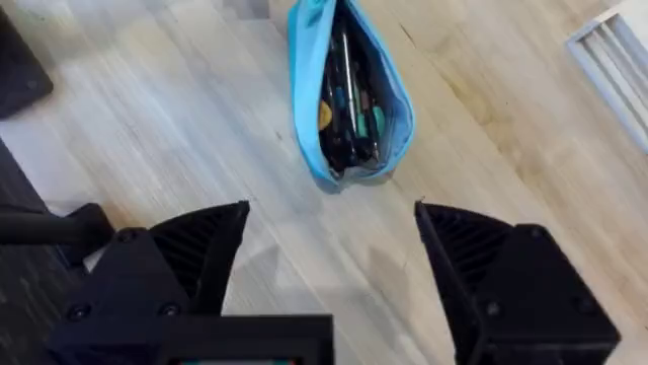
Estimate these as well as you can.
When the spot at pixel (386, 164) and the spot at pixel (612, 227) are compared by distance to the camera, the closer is the spot at pixel (386, 164).
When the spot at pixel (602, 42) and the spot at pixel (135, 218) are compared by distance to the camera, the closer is the spot at pixel (135, 218).
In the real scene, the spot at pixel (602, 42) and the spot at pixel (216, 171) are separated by fifty-one centimetres, point to point.
